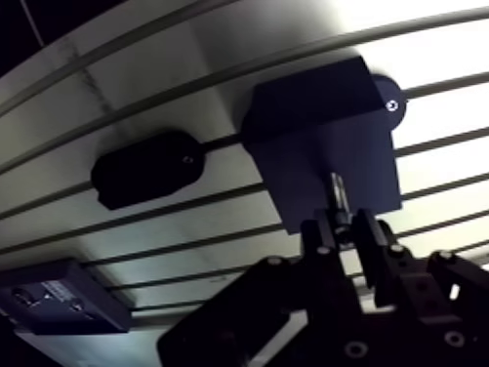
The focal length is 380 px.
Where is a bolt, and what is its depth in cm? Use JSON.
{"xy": [337, 192], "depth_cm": 19.4}
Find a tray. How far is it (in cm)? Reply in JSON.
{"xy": [55, 295], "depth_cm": 42.7}
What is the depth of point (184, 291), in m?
0.413
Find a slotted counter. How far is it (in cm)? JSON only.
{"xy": [450, 60], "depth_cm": 22.8}
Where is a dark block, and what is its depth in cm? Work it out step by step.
Position in the image: (319, 127)
Edges: (254, 161), (392, 130)
Span in the image = sqrt((392 - 254)^2 + (161 - 130)^2) = 141 px
Actual span ≈ 7.5 cm
Depth = focal length * actual span / span in the image = 380 * 7.5 / 141 = 20.2 cm
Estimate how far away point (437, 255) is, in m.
0.131
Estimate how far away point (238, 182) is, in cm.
30.3
